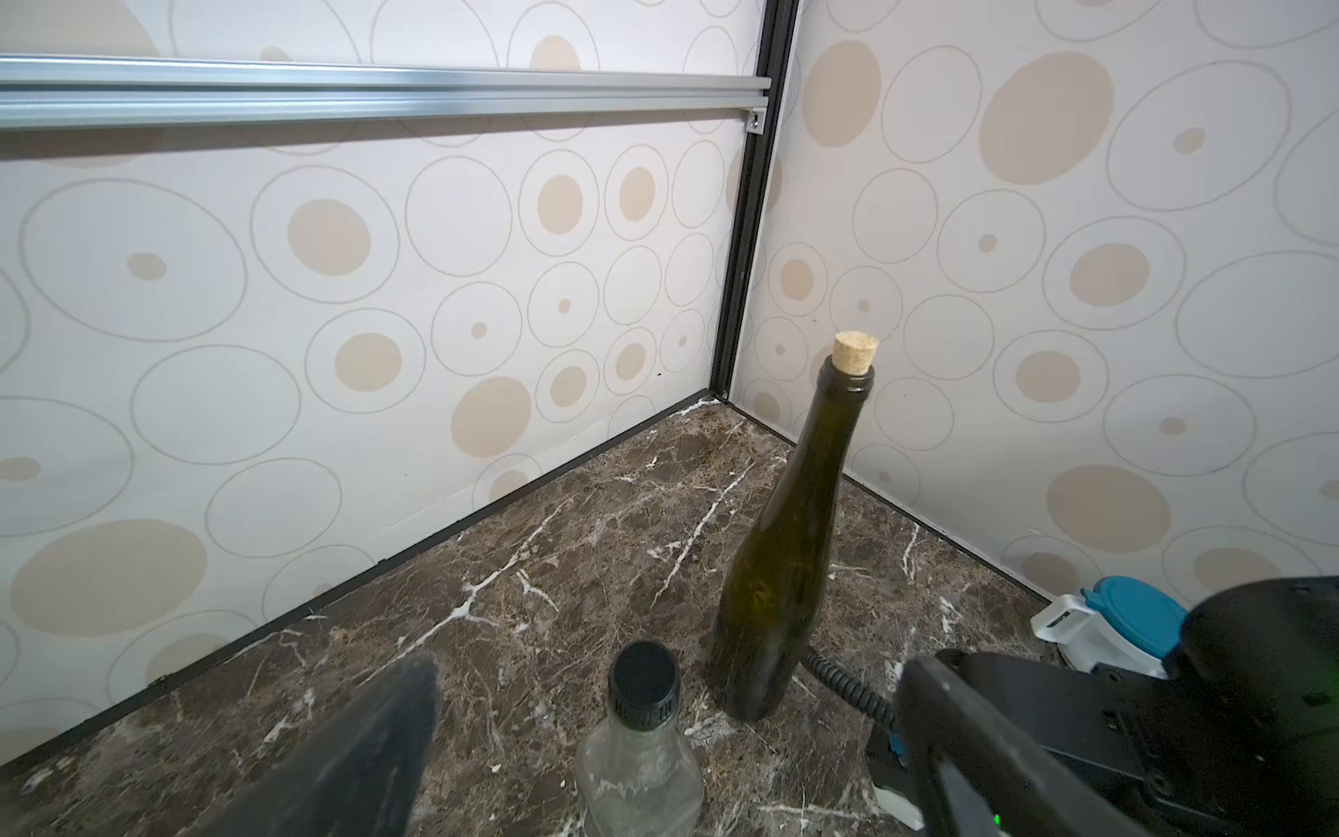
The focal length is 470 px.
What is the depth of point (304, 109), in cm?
31.3
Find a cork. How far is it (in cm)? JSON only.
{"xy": [853, 347], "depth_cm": 24.7}
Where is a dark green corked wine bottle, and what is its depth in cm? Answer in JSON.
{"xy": [778, 568], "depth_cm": 32.4}
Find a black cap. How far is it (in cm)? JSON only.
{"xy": [644, 672], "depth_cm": 18.2}
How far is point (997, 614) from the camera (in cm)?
52.6
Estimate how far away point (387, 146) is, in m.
0.388
